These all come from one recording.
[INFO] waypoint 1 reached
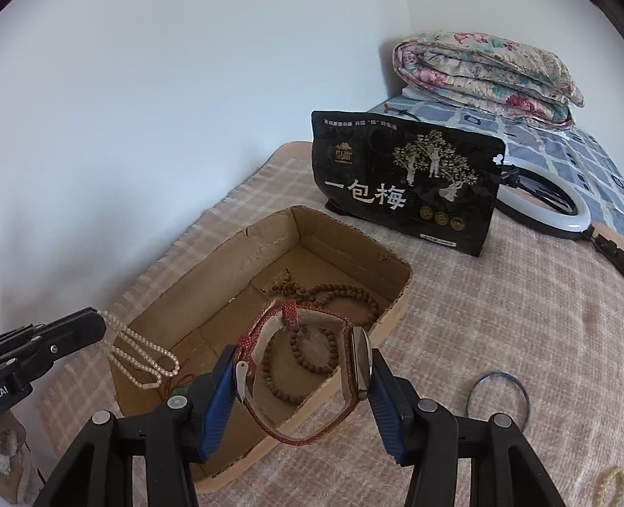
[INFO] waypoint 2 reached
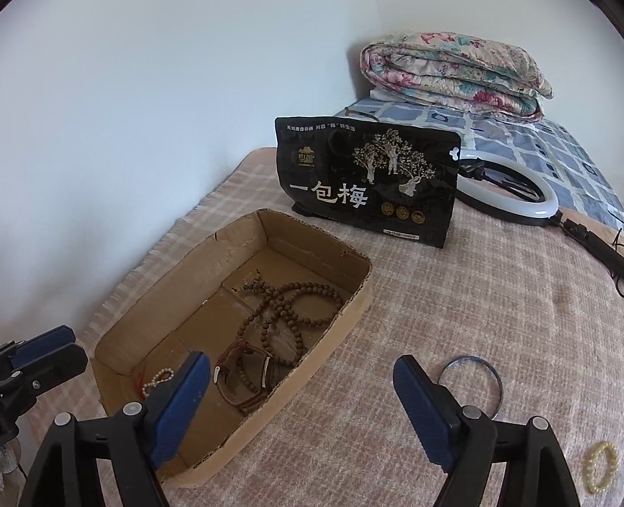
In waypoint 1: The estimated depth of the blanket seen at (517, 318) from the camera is 21.6 centimeters.
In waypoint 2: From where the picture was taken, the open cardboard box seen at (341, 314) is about 19.6 centimeters away.
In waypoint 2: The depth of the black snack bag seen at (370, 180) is 31.5 centimeters.
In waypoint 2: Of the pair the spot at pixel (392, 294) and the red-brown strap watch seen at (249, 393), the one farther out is the spot at pixel (392, 294).
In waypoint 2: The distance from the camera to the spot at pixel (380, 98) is 92.0 centimeters.
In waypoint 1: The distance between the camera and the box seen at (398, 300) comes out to 19.2 centimeters.
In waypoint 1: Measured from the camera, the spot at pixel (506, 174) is 39.4 centimeters away.
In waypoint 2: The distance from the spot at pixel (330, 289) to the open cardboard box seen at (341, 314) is 8.2 centimeters.
